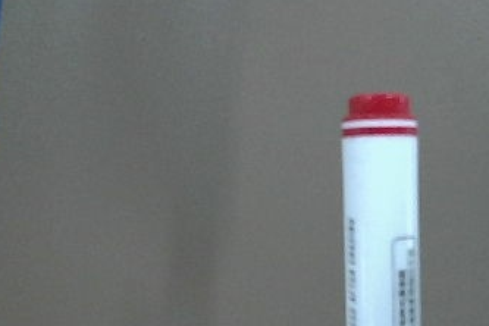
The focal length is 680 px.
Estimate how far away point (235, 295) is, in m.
0.259
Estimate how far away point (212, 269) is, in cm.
25.8
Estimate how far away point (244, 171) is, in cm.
26.1
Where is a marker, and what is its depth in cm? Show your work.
Position in the image: (381, 127)
Edges: (347, 316), (419, 314)
Size in pixels = √((419 − 347)² + (316 − 314)²) = 72 px
Actual size ≈ 1.3 cm
Depth = focal length × actual size / size in pixels = 680 × 1.3 / 72 = 12.3 cm
